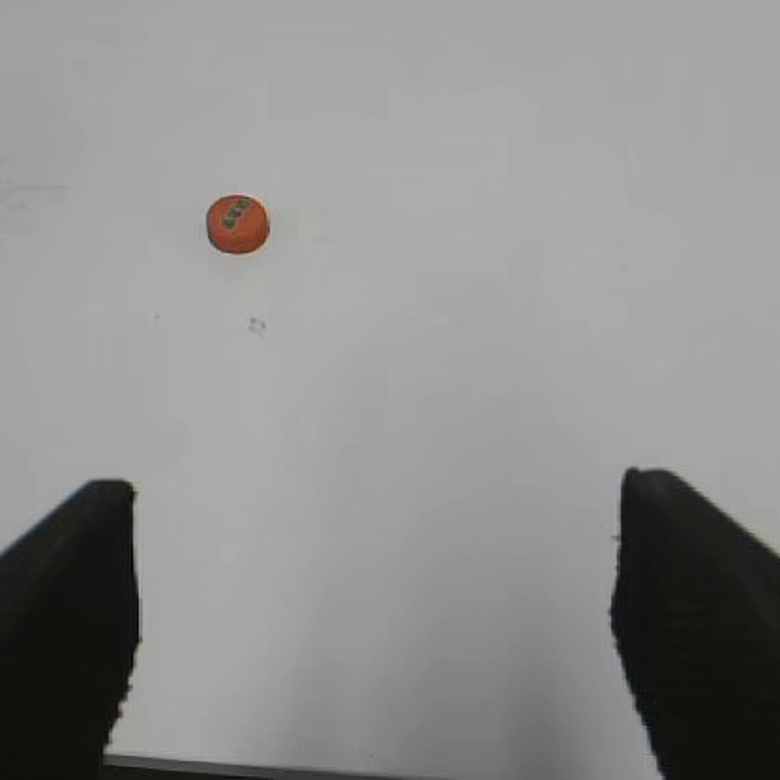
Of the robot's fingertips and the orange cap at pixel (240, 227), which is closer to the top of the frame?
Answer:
The orange cap at pixel (240, 227)
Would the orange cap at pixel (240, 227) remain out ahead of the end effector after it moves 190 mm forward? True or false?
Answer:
True
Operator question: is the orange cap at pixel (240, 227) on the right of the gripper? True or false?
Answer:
False
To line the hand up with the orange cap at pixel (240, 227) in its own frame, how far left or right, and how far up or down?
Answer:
Left: 60 mm, down: 50 mm
